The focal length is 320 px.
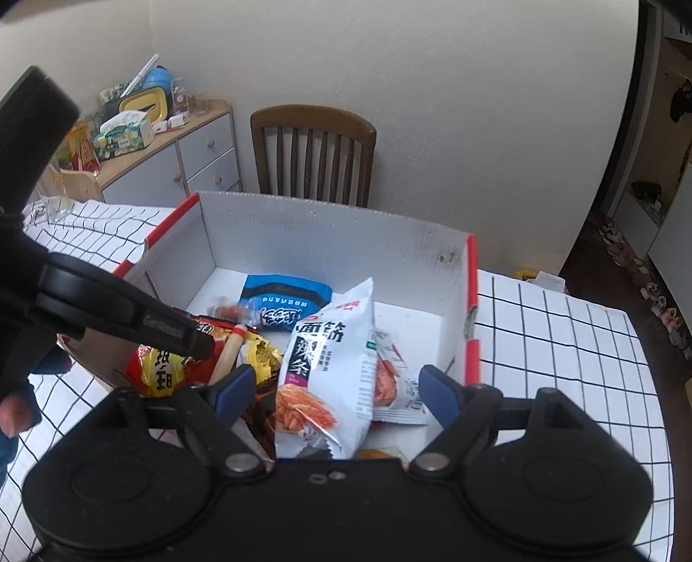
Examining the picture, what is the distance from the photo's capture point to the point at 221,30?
0.73 meters

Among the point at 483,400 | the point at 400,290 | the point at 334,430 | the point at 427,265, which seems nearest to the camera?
the point at 483,400

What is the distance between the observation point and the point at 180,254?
298 mm

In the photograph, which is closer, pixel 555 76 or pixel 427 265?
pixel 427 265

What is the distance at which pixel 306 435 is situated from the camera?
0.547 ft

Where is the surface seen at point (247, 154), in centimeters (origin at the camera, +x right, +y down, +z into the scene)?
(-33.1, -50.0, 104.7)

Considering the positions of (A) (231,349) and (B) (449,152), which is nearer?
(A) (231,349)

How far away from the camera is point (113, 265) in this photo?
381 mm

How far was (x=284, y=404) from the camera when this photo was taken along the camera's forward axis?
6.95 inches

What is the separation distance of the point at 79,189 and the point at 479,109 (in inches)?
41.60

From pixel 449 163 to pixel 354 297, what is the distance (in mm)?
860

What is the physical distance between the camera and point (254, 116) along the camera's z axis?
2.974 feet

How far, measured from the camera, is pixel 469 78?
70.2cm

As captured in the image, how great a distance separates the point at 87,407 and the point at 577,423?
36.6cm

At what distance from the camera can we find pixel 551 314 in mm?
334

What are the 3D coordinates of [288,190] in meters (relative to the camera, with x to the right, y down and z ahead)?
(-0.181, -0.372, 1.104)

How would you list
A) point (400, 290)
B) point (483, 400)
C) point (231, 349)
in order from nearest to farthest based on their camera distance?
point (483, 400) → point (231, 349) → point (400, 290)

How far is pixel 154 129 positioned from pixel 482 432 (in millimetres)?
1035

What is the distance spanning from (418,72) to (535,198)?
21.64 inches

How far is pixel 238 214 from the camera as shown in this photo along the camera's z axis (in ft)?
1.01

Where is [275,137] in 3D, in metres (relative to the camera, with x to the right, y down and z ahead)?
(-0.215, -0.527, 0.975)

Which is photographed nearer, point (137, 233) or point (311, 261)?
point (311, 261)

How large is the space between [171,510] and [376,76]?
1000 mm
